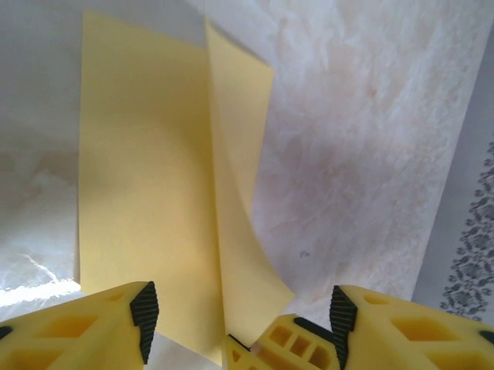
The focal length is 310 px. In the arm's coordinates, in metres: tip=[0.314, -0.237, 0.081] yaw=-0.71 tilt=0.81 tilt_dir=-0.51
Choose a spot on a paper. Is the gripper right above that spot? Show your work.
Paper: at (155, 132)
Spot straight below the gripper: (138, 230)
Gap right in the image ≈ 0.012 m
Gap up in the image ≈ 0.043 m
Image right, in the arm's axes = (cos(yaw), sin(yaw)) = (cos(-0.71), sin(-0.71)) = (0.758, -0.652)
Image up, in the arm's axes = (-sin(yaw), cos(yaw)) = (0.652, 0.758)
Move = gap right * image right + gap up * image up = 0.012 * (0.758, -0.652) + 0.043 * (0.652, 0.758) = (0.037, 0.025) m
Target = tip + move = (0.314, -0.237) + (0.037, 0.025) = (0.351, -0.212) m
Distance to move = sqrt(0.037^2 + 0.025^2) = 0.045 m
Lined up (within 0.02 m)? 0.045 >= 0.02, so no
